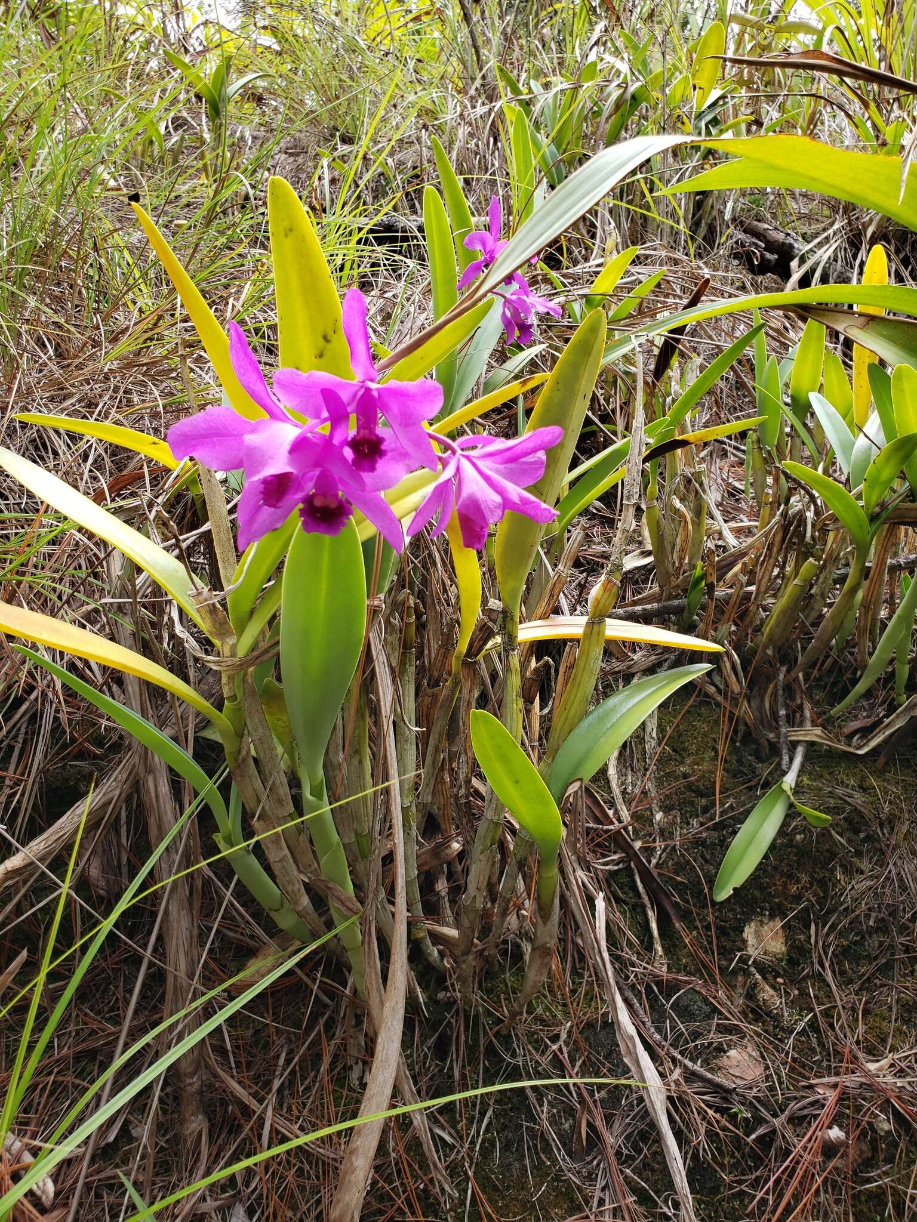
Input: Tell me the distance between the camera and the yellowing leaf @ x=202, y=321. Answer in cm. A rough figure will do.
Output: 47
